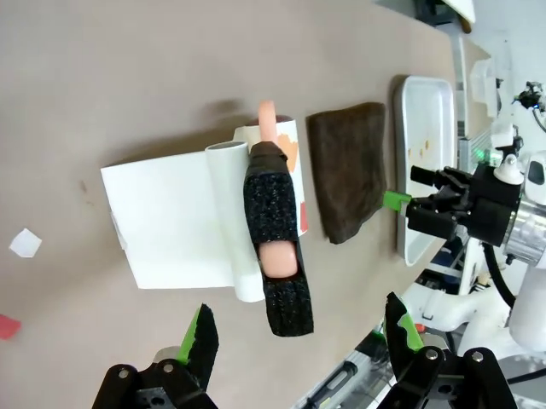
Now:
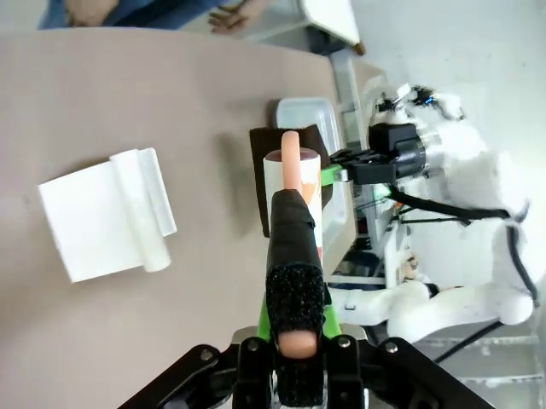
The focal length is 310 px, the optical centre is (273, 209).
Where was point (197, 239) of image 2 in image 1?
hidden
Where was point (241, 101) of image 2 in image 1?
[364, 74]
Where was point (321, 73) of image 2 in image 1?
[442, 52]
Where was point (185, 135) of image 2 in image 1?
[299, 110]
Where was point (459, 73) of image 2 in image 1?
out of view
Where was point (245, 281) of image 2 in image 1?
[337, 283]
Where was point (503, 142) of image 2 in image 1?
out of view
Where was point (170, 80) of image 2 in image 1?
[286, 40]
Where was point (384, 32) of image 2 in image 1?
[492, 14]
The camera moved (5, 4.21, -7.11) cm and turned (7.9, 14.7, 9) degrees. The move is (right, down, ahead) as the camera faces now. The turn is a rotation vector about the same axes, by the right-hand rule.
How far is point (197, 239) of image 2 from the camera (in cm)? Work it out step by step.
In image 1: hidden, so can't triangulate
Estimated depth: about 42.1 cm
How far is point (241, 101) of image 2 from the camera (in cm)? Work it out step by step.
In image 1: (364, 74)
Lens distortion: too large to triangulate
Estimated depth: about 51.3 cm
